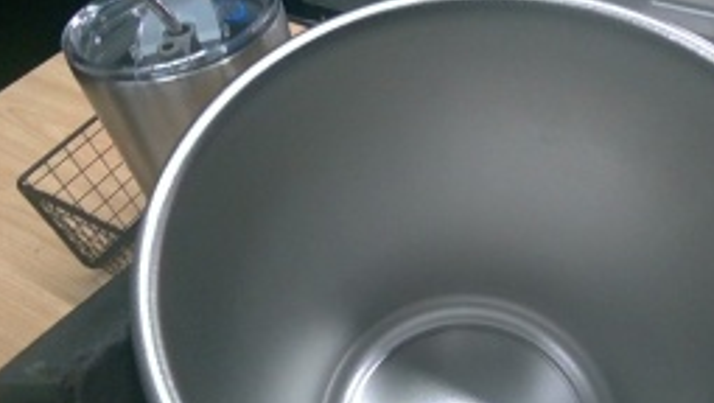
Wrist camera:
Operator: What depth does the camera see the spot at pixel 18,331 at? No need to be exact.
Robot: about 38 cm
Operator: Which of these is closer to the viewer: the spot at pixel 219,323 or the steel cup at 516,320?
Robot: the spot at pixel 219,323
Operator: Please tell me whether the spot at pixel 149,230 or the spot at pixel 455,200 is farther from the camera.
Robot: the spot at pixel 455,200
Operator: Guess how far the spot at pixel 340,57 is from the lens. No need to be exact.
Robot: about 9 cm
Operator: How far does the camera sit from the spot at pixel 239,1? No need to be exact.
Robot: about 26 cm
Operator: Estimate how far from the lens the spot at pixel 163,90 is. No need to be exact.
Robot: about 24 cm
